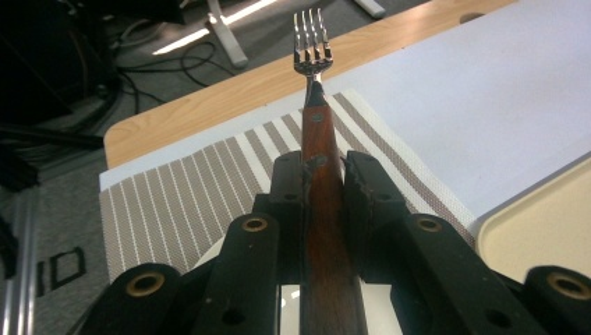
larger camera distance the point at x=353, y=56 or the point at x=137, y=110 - The point at x=137, y=110
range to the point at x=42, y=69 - 109.1 centimeters
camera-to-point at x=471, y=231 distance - 25.4 centimeters
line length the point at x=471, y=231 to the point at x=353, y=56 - 27.8 centimeters
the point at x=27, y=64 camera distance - 105.4 centimeters
